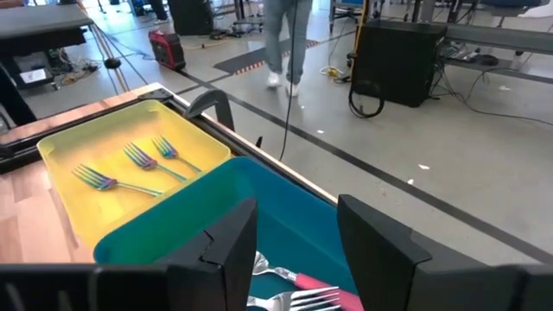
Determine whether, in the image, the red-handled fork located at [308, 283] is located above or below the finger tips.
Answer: In the image, the red-handled fork located at [308, 283] is below the finger tips.
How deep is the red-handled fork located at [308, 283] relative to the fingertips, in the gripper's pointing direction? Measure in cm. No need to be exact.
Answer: Roughly 11 cm.
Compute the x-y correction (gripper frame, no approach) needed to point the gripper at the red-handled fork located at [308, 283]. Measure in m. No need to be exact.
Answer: It's 0.02 m right and 0.15 m down.
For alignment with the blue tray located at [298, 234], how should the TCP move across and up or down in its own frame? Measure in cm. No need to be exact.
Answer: It's 2 cm right and 14 cm down in the gripper's frame.
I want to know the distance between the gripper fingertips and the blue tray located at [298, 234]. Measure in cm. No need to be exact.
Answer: The gap is 23 cm.
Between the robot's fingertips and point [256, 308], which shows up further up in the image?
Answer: In the image, the robot's fingertips appear further up.
